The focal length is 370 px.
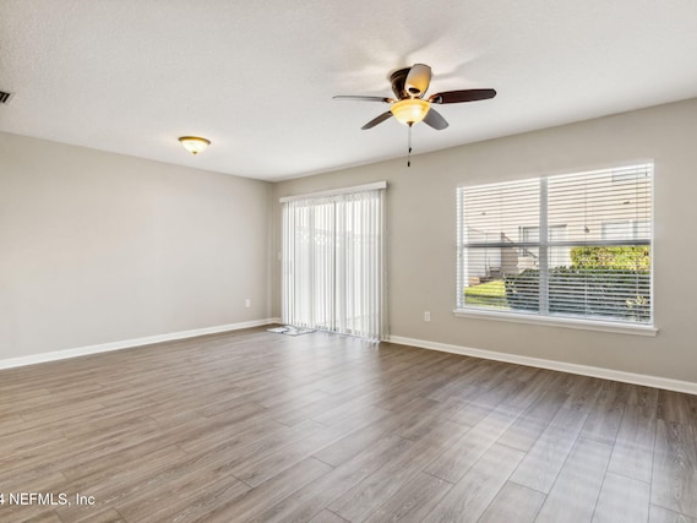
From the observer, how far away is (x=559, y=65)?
275cm

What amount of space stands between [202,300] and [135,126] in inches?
113

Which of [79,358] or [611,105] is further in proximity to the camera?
[79,358]

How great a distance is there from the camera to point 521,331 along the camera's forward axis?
4233 mm

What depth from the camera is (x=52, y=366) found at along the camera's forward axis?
4236 mm

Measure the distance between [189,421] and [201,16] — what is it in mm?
2749

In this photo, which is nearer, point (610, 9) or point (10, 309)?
point (610, 9)

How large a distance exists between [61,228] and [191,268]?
174cm

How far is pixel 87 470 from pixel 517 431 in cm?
275

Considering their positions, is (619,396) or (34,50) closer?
(34,50)

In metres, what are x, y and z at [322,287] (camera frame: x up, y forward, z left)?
(-0.43, 6.18, 0.43)

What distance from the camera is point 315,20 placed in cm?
225

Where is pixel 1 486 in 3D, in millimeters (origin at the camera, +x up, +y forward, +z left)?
(-1217, 2018, 1870)

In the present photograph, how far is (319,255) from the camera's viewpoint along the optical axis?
6.25 metres

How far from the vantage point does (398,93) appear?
2.90 meters

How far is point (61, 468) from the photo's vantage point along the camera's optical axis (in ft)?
7.18

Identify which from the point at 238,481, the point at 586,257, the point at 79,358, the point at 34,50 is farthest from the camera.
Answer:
the point at 79,358

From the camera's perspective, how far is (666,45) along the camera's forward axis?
2.48m

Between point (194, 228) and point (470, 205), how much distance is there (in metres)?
4.19

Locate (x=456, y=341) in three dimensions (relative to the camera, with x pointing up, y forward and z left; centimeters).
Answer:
(-102, 474, -138)

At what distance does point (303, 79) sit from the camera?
297 centimetres

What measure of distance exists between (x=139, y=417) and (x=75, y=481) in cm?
83

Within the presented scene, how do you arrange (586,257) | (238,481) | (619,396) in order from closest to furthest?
(238,481)
(619,396)
(586,257)
